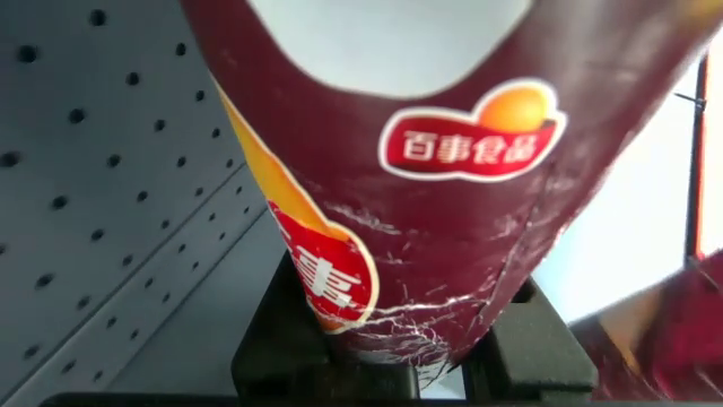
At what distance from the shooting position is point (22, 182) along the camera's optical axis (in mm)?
125

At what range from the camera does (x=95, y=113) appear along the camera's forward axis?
0.14m

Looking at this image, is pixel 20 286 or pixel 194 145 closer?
pixel 20 286

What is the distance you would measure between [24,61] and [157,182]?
0.07m

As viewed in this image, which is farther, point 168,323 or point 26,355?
point 168,323

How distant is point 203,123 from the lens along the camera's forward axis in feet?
0.61

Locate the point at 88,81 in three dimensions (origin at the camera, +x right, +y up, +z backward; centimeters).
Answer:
(-9.7, 4.5, -13.0)

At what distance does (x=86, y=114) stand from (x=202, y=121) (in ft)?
0.18

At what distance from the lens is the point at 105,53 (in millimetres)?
131

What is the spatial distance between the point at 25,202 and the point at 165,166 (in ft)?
0.18

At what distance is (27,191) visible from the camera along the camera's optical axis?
12.8cm

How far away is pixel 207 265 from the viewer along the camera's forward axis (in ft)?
0.79

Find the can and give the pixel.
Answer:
(453, 170)

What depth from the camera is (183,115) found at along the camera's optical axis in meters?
0.17

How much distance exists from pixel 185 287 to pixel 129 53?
0.470 ft

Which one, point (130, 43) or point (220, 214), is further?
point (220, 214)

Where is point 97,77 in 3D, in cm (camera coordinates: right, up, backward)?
(-9.5, 4.7, -13.2)

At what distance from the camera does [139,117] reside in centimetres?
15.3
